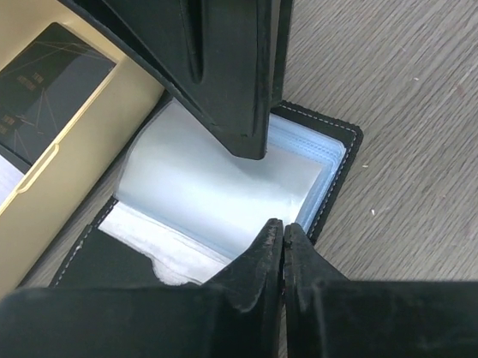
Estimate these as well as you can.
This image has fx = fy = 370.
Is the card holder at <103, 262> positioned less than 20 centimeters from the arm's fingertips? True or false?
true
